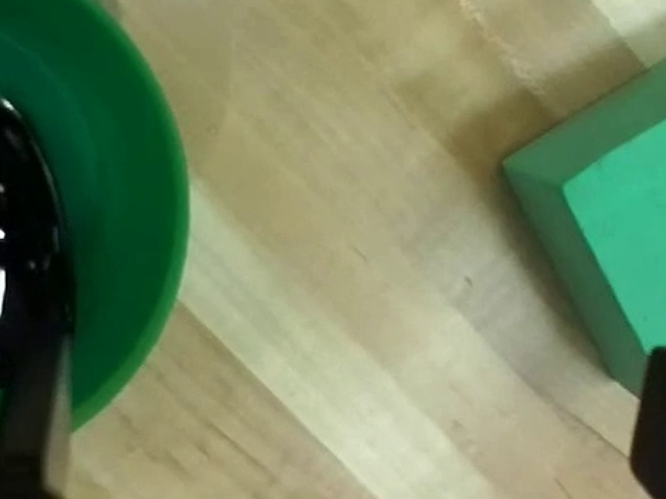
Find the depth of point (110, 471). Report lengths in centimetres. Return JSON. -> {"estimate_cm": 28.4}
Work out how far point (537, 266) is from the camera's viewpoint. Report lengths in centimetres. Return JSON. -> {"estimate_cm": 30.1}
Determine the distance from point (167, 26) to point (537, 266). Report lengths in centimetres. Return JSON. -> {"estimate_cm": 12.1}
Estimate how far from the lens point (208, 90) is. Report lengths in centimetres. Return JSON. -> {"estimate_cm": 27.1}
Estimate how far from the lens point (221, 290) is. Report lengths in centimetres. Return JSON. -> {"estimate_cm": 28.2}
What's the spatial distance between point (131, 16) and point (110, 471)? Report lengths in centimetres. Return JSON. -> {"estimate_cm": 12.4}
